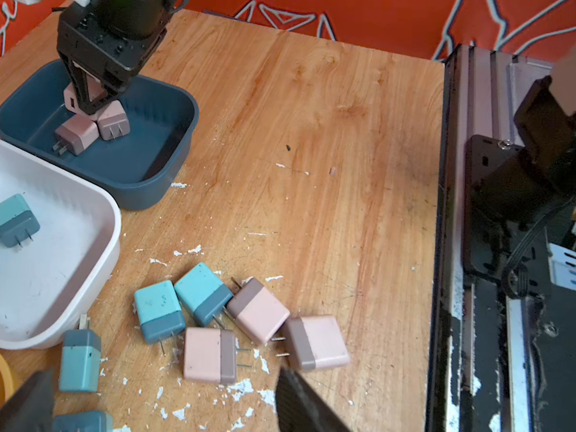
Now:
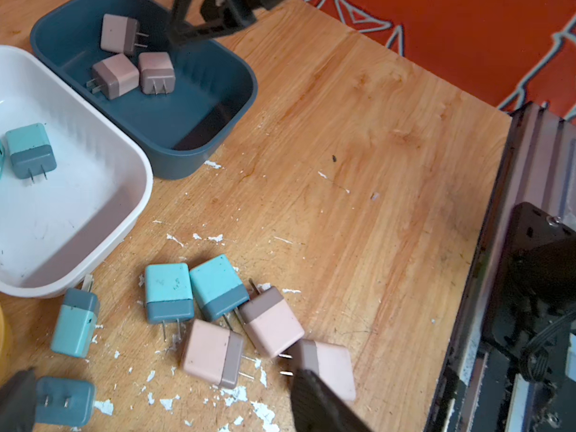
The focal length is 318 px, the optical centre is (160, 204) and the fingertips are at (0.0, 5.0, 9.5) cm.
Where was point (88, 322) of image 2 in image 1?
[89, 356]
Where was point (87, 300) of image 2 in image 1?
[84, 336]
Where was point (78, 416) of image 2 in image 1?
out of view
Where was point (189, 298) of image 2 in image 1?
[178, 310]
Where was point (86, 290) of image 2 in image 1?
[83, 328]
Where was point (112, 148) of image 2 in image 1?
[84, 197]
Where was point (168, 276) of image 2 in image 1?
[155, 296]
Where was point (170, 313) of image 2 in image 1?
[163, 328]
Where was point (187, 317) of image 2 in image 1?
[180, 328]
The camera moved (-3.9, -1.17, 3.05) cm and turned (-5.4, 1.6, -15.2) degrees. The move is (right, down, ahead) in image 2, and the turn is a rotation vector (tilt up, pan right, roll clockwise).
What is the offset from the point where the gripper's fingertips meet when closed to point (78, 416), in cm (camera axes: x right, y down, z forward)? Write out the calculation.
Same point in image 1: out of view, so can't triangulate
Estimated depth ≈ 21.7 cm
Right of the camera ≈ -5.6 cm
Down from the camera ≈ 13.6 cm
From the fingertips = (right, down, depth) - fingertips = (-5.6, 13.6, 21.7) - (0.0, 5.0, 9.5) = (-5.6, 8.6, 12.2) cm
If I closed now, would that point be between the fingertips? no
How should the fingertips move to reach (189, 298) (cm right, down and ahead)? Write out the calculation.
Same point in image 1: (178, 310)
Lens distortion: small
Corrected for the turn = (178, 310) rotated by (5.4, -1.6, 15.2) degrees = (145, 278)
Shift in x = 145 - 189 = -44 px
Pixels from centre = 145 - 160 = -15 px
Depth = (focal length * move right - pixels from centre * move ahead) / shift = (318 * (-3.9) - (-15) * 3.05) / (-44) = (-1240.2 - (-45.75)) / (-44) = -1194.45 / (-44) = 27.1 cm
Right of the camera ≈ 2.5 cm
Down from the camera ≈ 7.4 cm
From the fingertips = (right, down, depth) - fingertips = (2.5, 7.4, 27.1) - (0.0, 5.0, 9.5) = (2.5, 2.4, 17.6) cm
If I closed now, would that point be between the fingertips? no
